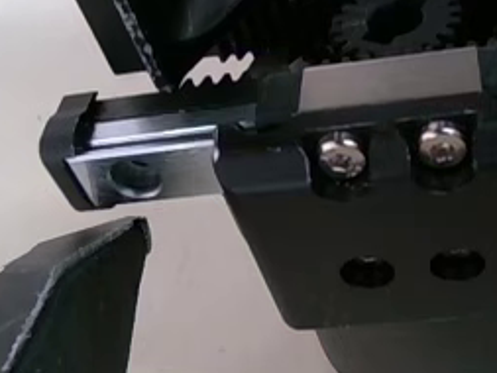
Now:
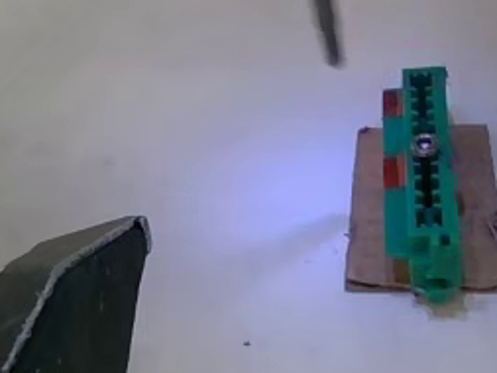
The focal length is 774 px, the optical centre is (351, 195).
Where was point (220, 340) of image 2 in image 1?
out of view
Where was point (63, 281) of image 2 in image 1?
on the gripper
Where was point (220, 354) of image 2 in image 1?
out of view
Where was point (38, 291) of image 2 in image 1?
on the gripper
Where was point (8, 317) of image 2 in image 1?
on the gripper
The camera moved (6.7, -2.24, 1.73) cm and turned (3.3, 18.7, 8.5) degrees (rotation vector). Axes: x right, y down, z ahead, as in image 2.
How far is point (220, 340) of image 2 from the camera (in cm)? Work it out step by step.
Match in image 1: out of view, so can't triangulate
Depth by eye ≈ 13.1 cm
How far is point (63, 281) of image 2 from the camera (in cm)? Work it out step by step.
Match in image 1: it moves with the camera, so can't triangulate
Depth by eye ≈ 7.5 cm
